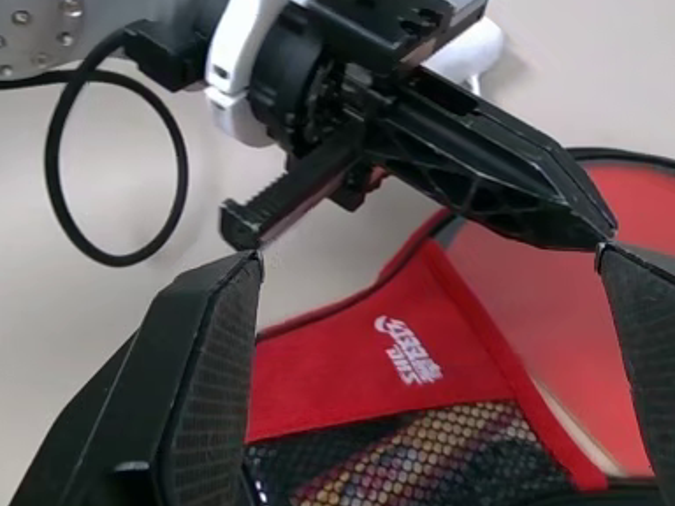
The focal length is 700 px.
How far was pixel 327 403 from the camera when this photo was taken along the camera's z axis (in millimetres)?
260

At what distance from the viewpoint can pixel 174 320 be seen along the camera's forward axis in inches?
3.06

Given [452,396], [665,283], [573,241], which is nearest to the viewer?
[665,283]

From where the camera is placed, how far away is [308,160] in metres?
0.197

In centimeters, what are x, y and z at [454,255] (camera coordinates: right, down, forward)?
(5.1, 0.1, 30.5)

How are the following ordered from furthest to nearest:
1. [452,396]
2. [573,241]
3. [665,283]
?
[452,396], [573,241], [665,283]

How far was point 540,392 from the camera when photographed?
0.907 ft

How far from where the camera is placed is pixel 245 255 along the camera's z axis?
99mm

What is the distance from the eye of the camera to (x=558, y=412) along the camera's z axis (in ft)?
0.895

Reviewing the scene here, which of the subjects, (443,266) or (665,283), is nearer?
(665,283)

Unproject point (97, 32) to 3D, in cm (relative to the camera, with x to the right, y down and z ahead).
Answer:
(-7.7, -7.1, 22.2)

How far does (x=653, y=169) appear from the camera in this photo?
0.336m

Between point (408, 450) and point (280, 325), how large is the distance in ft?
0.237

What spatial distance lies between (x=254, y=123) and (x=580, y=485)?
16.9 cm

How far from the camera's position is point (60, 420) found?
6.8 cm

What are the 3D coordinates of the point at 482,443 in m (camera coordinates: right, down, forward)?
(0.052, 0.068, 0.253)

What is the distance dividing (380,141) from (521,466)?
12.8 cm

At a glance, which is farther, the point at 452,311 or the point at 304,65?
the point at 452,311

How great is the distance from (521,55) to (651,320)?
1.150 ft

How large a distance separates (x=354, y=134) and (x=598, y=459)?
0.156 metres

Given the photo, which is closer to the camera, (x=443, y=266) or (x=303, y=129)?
(x=303, y=129)

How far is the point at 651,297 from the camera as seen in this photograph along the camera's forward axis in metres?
0.087

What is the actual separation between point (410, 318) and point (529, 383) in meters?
0.053
